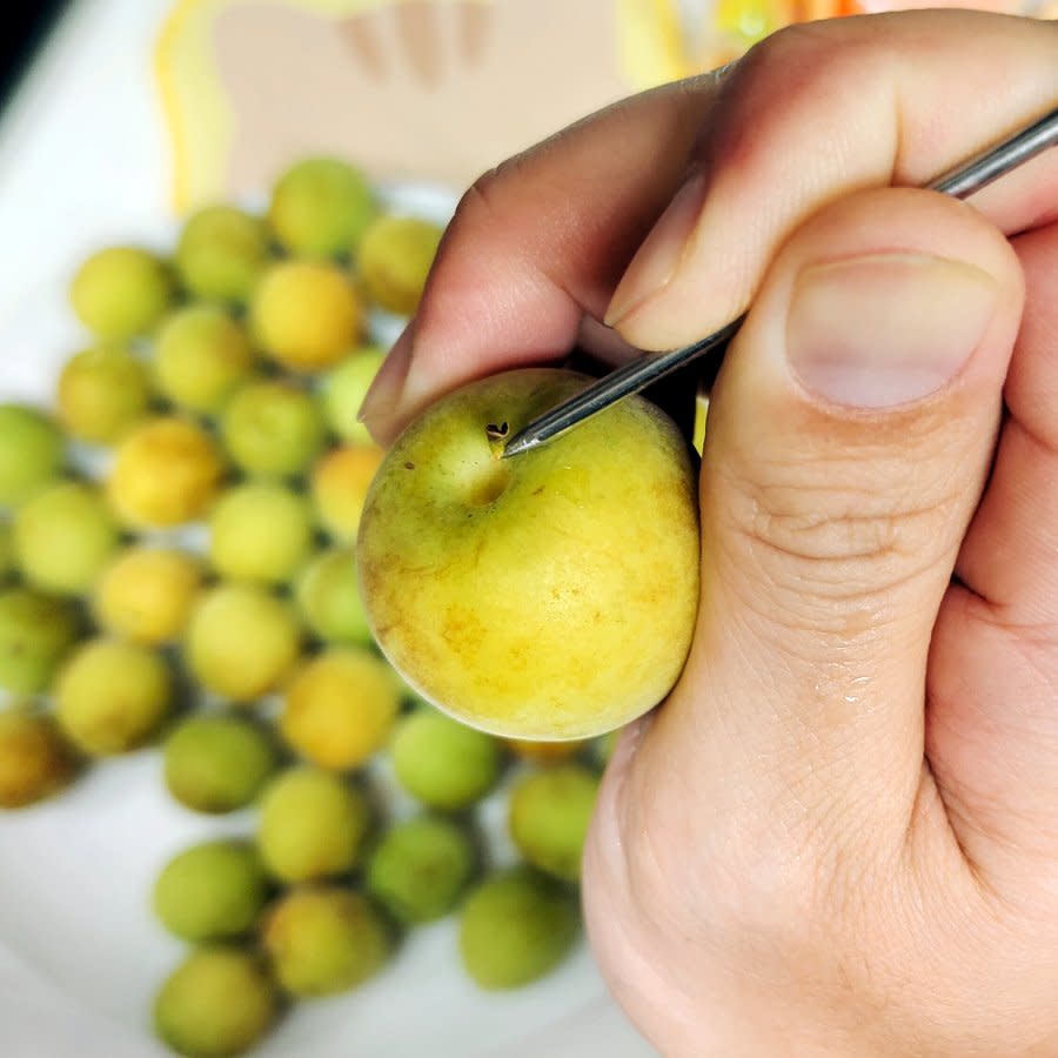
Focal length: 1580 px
the green plum at pixel x=325, y=941 depth value: 38 centimeters
camera range to the spot at pixel x=709, y=731: 24 centimeters
z offset the spot at pixel x=267, y=86 from the spot at pixel x=864, y=603: 25 centimeters
lens-to-spot at pixel x=730, y=657 distance: 23 centimeters
